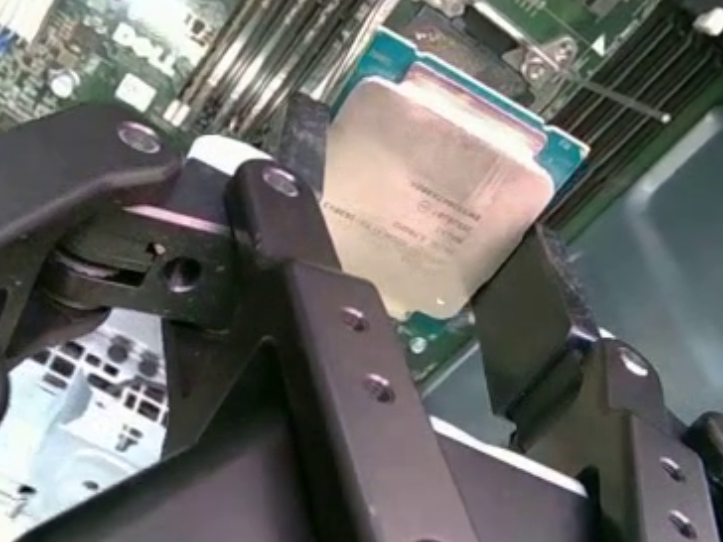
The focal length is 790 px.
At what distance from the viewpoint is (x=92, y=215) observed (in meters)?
0.09

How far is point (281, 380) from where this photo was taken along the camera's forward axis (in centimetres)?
8.2

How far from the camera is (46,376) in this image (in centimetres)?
36.7

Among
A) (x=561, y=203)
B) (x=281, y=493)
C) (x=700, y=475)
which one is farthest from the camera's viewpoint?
(x=561, y=203)

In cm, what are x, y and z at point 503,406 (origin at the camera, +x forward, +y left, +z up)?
(13.5, -2.4, -2.3)

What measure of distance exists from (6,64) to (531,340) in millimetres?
257

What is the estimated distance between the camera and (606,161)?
0.32 meters

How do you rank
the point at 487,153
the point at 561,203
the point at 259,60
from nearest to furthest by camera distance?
the point at 487,153 < the point at 259,60 < the point at 561,203

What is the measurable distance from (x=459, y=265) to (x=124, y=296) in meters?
0.07

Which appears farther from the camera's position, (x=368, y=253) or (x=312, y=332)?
(x=368, y=253)

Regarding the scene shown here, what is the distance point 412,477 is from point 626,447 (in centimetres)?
3.7

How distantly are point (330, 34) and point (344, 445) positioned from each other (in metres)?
0.25

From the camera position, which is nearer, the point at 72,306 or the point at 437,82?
the point at 72,306

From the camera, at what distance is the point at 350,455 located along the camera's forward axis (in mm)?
67

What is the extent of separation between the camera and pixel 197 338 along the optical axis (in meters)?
0.11

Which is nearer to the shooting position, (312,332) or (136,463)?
(312,332)

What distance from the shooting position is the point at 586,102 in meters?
0.31

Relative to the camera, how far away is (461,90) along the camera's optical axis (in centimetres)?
14.2

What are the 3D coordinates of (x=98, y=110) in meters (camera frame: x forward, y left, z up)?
(0.103, 0.035, 0.021)

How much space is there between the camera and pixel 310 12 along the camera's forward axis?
0.29 meters

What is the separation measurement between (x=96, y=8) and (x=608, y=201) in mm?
219

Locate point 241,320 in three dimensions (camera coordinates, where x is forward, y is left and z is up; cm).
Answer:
(9.5, 1.4, -0.6)
